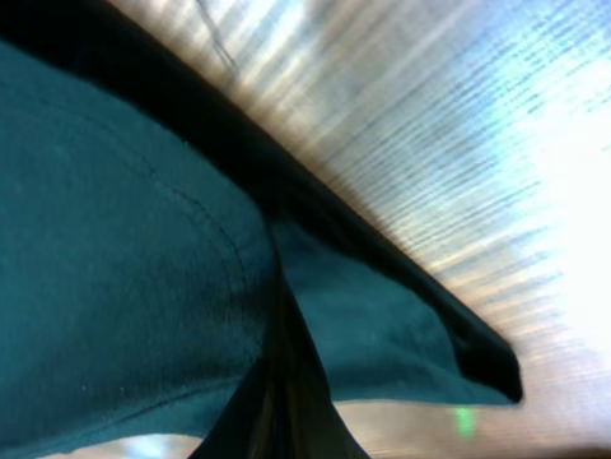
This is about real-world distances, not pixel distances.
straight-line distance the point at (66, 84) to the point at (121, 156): 26 millimetres
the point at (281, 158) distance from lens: 122 millimetres
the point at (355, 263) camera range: 148 millimetres
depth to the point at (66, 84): 116 millimetres
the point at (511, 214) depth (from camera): 124 millimetres
